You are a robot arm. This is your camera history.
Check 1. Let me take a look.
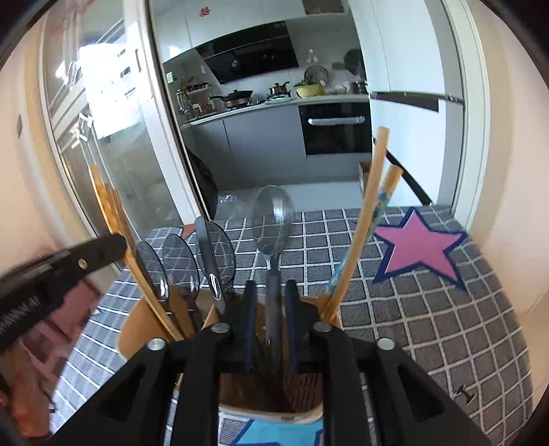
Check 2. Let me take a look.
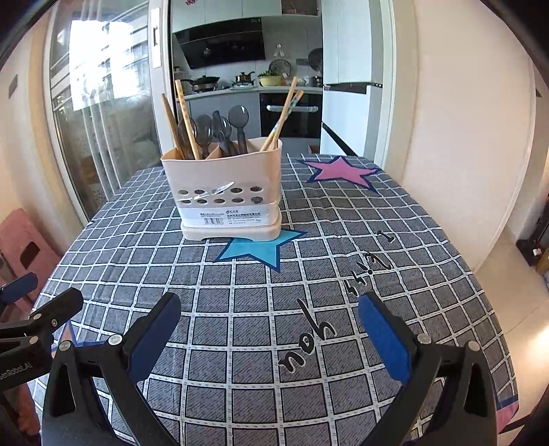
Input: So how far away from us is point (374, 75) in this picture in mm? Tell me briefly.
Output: Maybe 457 mm.
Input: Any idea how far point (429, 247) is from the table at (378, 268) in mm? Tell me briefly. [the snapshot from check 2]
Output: Roughly 124 mm in a straight line.
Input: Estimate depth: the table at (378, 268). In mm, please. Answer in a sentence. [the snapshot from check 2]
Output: I'd estimate 250 mm.
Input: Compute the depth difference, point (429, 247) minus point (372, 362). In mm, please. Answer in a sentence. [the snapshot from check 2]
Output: Point (429, 247) is 113 mm farther back.
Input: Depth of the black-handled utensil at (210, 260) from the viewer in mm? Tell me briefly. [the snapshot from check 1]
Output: 140 mm or so.
